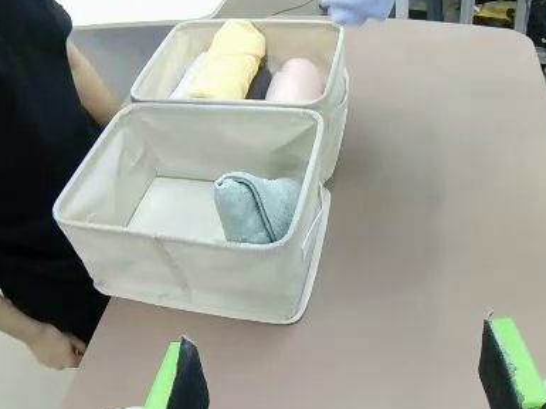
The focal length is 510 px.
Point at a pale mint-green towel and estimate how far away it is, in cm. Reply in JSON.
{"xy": [255, 208], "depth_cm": 49.1}
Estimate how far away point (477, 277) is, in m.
0.594
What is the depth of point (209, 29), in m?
0.817
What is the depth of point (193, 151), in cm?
71.3
